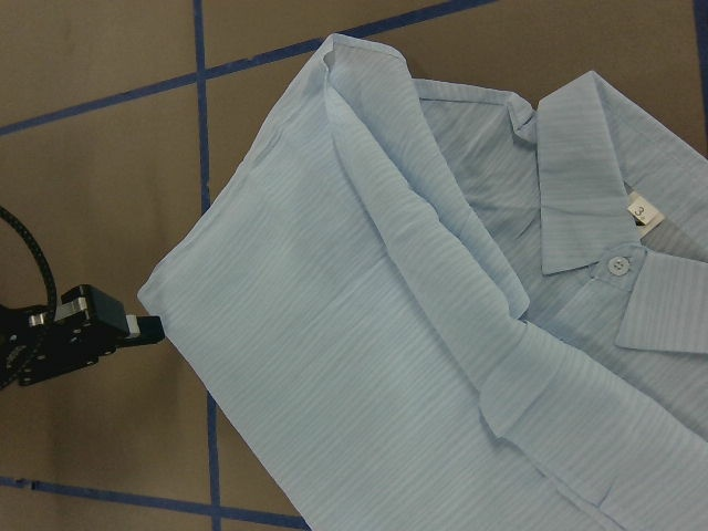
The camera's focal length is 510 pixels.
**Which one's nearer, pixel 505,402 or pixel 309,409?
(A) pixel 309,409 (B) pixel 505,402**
B

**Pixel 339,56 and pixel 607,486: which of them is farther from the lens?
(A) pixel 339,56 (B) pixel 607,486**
A

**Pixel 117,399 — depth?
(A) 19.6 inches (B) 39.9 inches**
A

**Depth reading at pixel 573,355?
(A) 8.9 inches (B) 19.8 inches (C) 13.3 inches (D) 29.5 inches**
C

